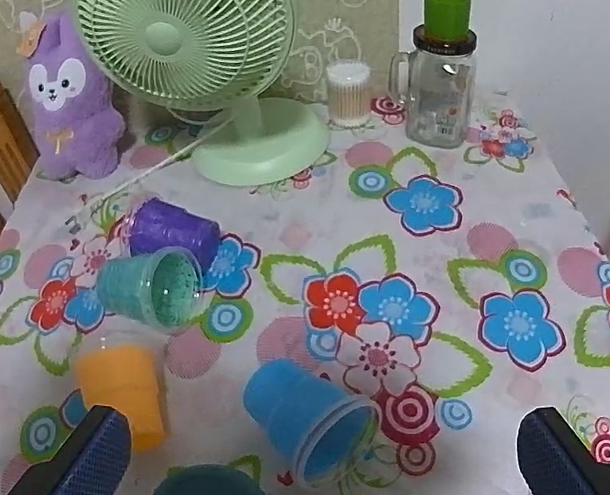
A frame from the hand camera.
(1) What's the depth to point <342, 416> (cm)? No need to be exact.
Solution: About 30 centimeters.
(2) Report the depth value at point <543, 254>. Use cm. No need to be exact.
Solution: Somewhere near 45 centimeters.
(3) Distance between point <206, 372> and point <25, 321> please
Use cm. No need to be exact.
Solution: 23 centimeters
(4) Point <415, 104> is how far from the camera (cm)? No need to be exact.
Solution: The camera is 55 centimeters from point <415, 104>.
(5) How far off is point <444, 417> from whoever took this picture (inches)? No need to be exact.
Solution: Somewhere near 14 inches.
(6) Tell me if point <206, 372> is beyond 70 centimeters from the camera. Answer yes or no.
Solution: no
